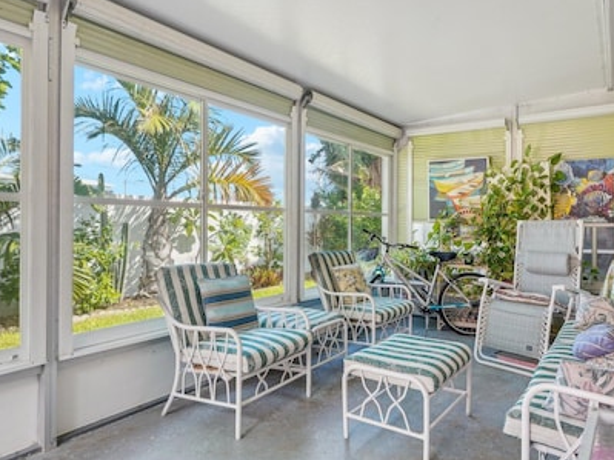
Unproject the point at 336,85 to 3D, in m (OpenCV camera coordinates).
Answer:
(0.32, -1.43, 4.01)

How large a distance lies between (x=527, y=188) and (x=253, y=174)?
2869mm

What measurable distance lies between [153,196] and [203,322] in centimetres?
96

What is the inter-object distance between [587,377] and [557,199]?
326cm

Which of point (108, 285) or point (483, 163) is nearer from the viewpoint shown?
point (108, 285)

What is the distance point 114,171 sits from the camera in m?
2.96

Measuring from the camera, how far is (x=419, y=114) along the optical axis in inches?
191

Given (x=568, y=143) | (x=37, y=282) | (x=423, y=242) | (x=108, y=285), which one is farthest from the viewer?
(x=423, y=242)

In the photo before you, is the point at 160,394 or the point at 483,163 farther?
the point at 483,163

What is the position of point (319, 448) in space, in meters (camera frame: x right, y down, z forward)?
(0.09, 1.18, 2.31)

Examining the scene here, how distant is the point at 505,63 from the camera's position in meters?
3.19

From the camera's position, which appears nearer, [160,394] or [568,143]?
[160,394]

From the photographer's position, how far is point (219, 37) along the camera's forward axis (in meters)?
3.13

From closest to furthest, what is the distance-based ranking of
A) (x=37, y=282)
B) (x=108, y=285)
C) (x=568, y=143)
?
1. (x=37, y=282)
2. (x=108, y=285)
3. (x=568, y=143)

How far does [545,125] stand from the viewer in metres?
4.10

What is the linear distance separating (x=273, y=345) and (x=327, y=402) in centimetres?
60

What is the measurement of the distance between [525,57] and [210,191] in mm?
2776

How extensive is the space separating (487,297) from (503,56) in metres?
2.06

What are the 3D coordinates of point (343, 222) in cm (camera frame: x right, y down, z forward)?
(47, -10, 485)

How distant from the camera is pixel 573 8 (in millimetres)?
2260

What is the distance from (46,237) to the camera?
2.54 meters

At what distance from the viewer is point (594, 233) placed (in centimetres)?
367

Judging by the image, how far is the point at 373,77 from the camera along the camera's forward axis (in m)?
3.72
